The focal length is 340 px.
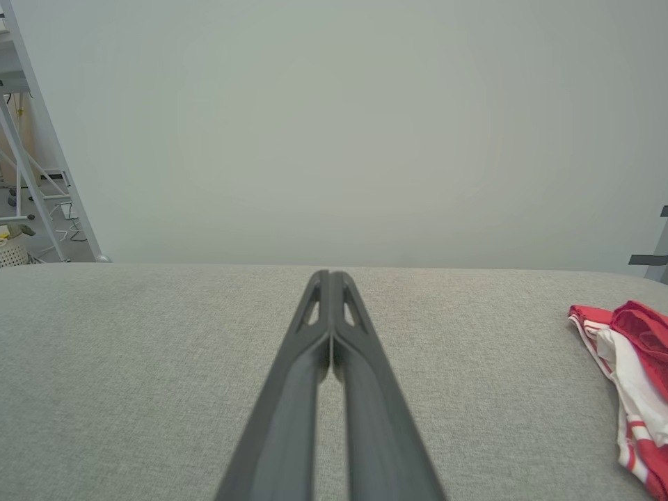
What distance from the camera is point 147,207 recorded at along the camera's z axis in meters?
0.75

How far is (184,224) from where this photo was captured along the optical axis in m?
0.75

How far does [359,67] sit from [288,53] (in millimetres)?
121

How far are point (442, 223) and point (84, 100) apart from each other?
2.493ft

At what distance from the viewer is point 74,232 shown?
1785mm

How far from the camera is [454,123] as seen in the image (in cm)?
56.9

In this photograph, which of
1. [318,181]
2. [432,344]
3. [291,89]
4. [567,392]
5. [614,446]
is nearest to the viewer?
[614,446]

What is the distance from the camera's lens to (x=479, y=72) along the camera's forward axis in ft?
1.74

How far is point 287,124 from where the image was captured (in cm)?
61.4

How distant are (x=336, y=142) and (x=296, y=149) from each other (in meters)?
0.08

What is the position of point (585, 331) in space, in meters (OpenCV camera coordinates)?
(0.226, 0.073, 0.312)

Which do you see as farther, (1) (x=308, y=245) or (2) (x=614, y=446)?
(1) (x=308, y=245)

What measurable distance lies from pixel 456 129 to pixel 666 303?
364mm

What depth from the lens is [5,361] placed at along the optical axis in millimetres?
316

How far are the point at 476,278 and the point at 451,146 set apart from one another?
25.4 centimetres

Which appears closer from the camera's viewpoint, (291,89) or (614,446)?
(614,446)

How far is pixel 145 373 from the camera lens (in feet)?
0.97

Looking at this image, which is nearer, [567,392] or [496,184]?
[567,392]

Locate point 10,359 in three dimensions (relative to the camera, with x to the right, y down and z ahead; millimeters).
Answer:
(-326, 110, 318)

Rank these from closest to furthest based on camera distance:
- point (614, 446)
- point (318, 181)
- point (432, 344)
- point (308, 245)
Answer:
point (614, 446) → point (432, 344) → point (318, 181) → point (308, 245)

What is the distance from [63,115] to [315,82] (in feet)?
1.83

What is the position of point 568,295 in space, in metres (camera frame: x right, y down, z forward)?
(0.270, 0.052, 0.400)

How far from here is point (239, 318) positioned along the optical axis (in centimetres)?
36.5
